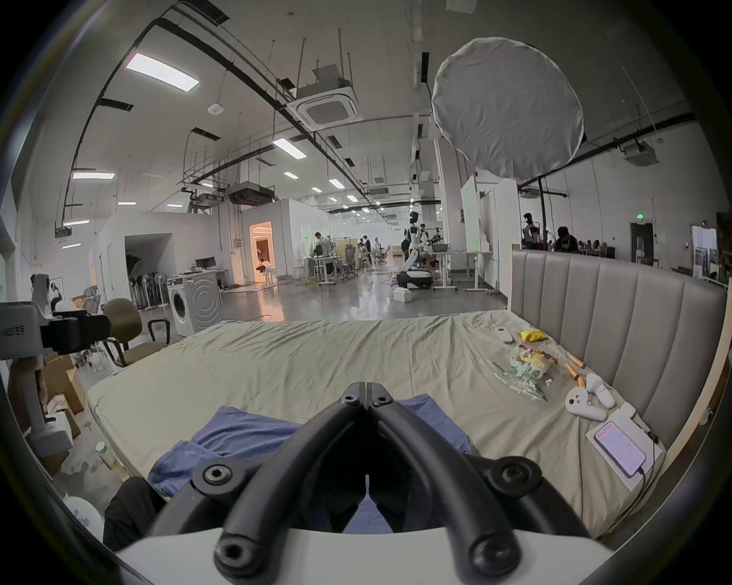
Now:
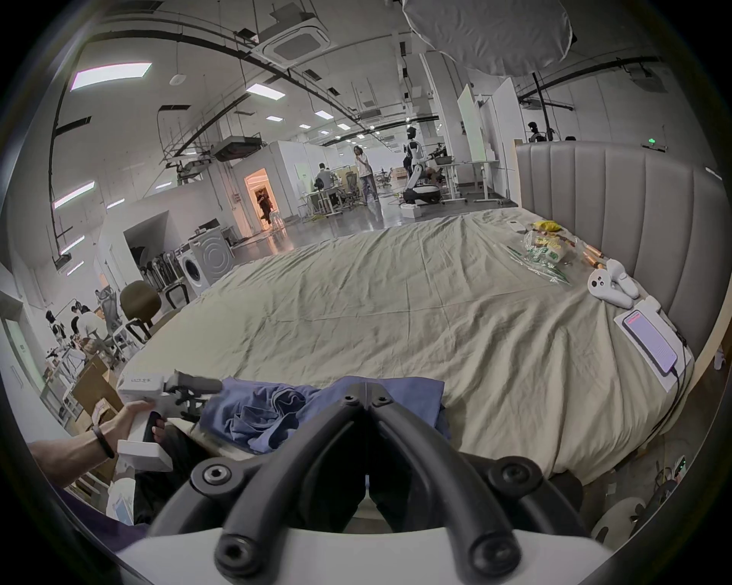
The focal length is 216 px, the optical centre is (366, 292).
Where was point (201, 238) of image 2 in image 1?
[196, 277]
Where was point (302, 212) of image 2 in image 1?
[296, 274]
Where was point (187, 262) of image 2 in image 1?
[175, 295]
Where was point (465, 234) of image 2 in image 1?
[454, 341]
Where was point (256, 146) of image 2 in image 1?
[268, 198]
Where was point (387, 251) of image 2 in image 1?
[376, 351]
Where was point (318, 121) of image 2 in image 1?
[329, 188]
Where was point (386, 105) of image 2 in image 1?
[394, 183]
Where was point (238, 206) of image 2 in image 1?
[237, 251]
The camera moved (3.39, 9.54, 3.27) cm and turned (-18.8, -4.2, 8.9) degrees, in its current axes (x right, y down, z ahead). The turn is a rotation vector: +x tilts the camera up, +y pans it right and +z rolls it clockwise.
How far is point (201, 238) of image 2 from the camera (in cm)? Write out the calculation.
Same point in image 1: (196, 277)
Lens distortion: too large to triangulate
Estimated depth ≈ 221.5 cm
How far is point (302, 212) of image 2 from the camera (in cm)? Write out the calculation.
Same point in image 1: (296, 274)
Lens distortion: small
Without the rotation = (296, 274) rotated by (18.8, 4.2, -8.9) degrees = (301, 210)
Shift in y = 210 − 212 = -2 px, too small to triangulate
Estimated depth ≈ 682.2 cm
